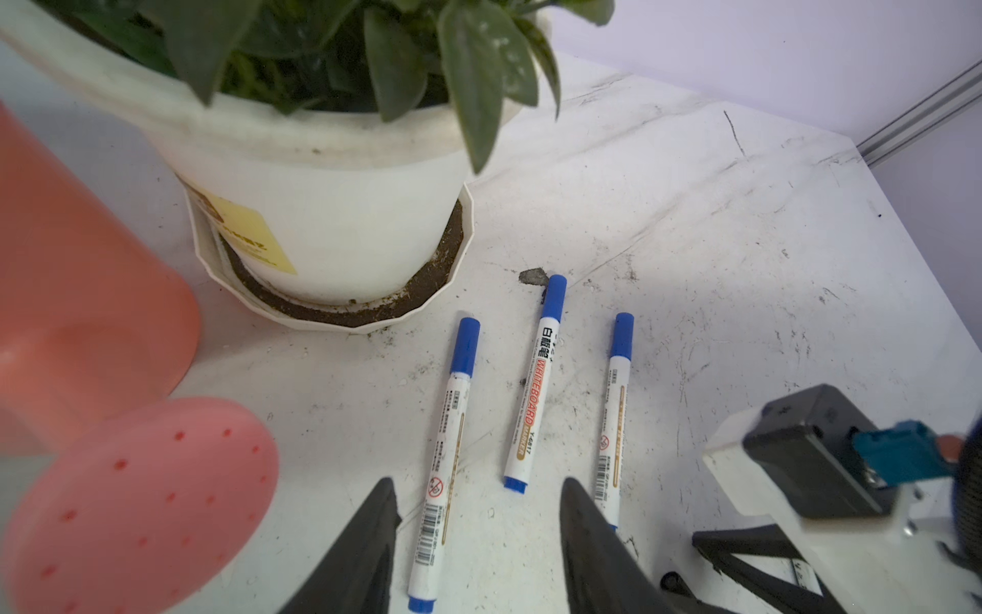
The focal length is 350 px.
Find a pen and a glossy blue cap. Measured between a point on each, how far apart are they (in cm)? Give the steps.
Pen: pixel (537, 382), depth ≈ 21.3 cm
Glossy blue cap: pixel (465, 350), depth ≈ 21.0 cm
Gap across the image ≈ 4.8 cm
Depth gap = 21.3 − 21.0 = 0.3 cm
Distance = √(gap across the image² + depth gap²) = √(4.8² + 0.3²) = 4.8 cm
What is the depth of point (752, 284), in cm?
33.2
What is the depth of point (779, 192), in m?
0.408
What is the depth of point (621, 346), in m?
0.245
